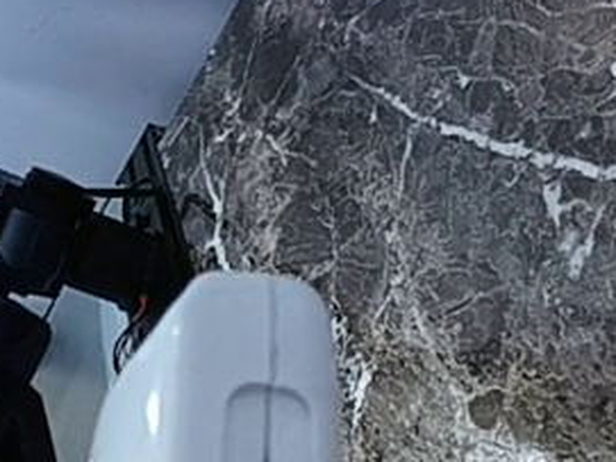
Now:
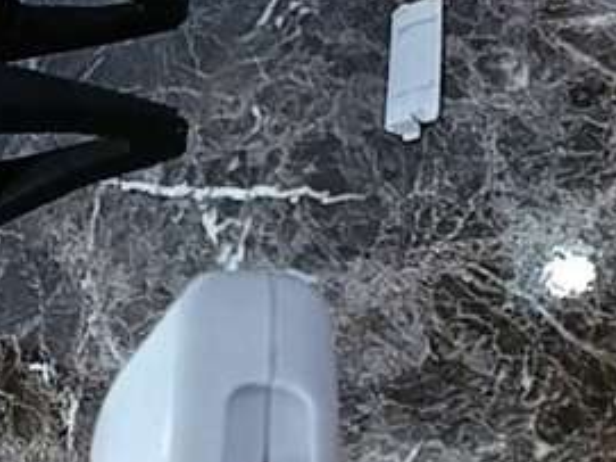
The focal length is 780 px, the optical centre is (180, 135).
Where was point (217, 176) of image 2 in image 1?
[563, 142]
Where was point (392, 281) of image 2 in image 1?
out of view
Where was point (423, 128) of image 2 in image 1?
out of view
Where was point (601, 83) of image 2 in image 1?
out of view
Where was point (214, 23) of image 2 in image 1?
out of view
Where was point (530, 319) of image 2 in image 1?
out of view
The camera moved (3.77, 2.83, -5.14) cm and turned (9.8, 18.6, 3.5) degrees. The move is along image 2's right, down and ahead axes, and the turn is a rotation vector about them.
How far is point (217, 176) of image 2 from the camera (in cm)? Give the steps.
Match in image 1: (563, 142)
Lens distortion: too large to triangulate
Depth ~ 36.2 cm
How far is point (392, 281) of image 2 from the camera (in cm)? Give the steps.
Match in image 1: out of view, so can't triangulate
Depth ~ 25.6 cm
